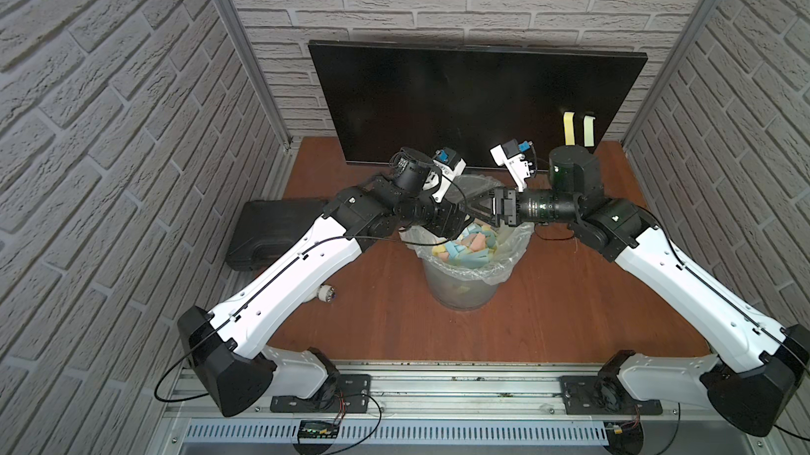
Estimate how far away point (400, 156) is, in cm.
53.0
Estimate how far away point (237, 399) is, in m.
0.417
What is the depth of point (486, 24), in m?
0.949
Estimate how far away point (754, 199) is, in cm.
76.0
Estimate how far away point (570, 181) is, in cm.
53.0
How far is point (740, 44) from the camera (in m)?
0.800
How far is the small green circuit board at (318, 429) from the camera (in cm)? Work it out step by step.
Real size: about 8.8 cm
Endpoints: (298, 429), (339, 429)
Apparent size = 339 - 298 = 41 px
Focal length: about 360 px
Distance = focal length * real size / apparent size = 360 * 8.8 / 41 = 77.3 cm
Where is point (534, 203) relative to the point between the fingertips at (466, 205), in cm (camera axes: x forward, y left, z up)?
-7.4, -10.4, 0.9
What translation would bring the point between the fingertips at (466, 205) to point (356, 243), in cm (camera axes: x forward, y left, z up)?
-18.4, 15.9, -3.5
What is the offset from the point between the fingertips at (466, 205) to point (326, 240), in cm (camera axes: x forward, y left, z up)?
-19.4, 19.6, -3.0
